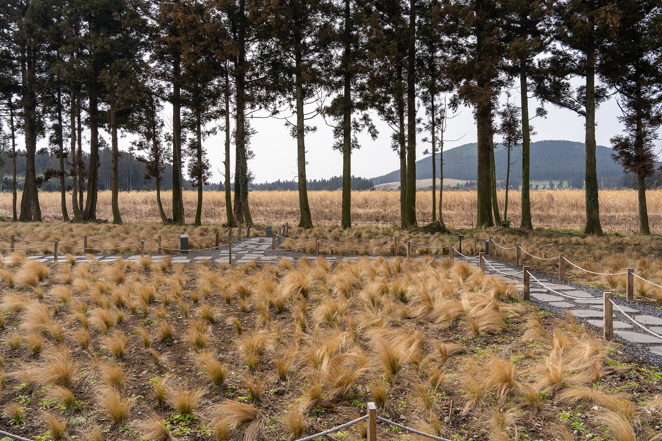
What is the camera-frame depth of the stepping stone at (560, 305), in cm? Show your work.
Edges: (549, 304), (573, 304)
Real size across the line of sight ≈ 36.4 cm
Apparent size = 573 - 549 = 24 px
Focal length ≈ 380 px
Distance = focal length * real size / apparent size = 380 * 36.4 / 24 = 576.3 cm
